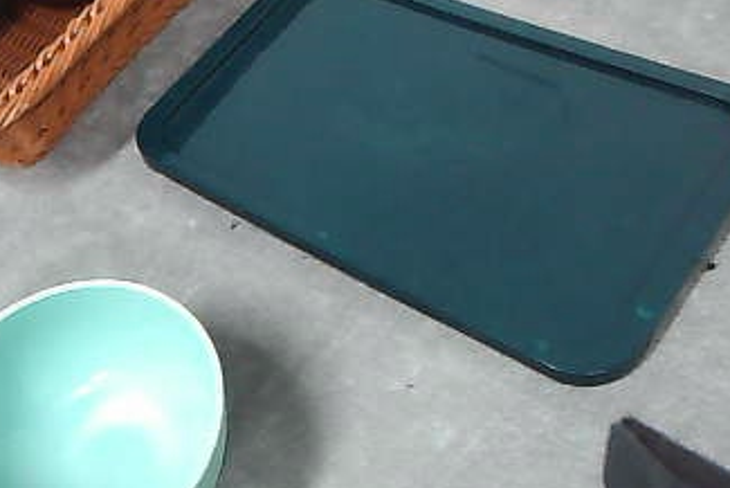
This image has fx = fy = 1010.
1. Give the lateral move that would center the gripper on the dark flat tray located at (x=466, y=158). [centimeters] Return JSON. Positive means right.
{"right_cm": 10.6}
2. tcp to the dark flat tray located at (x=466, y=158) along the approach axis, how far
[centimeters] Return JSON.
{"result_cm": 33.7}
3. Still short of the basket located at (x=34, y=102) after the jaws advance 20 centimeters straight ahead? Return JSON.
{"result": true}
